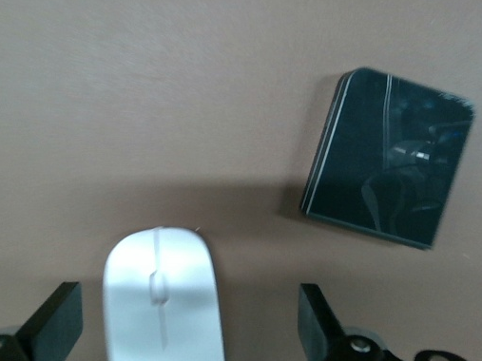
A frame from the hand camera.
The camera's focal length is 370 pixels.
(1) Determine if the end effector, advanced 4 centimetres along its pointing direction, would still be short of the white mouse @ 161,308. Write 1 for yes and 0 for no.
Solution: 0
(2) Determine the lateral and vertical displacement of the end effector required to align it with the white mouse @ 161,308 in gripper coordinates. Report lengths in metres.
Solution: left: 0.017; down: 0.021
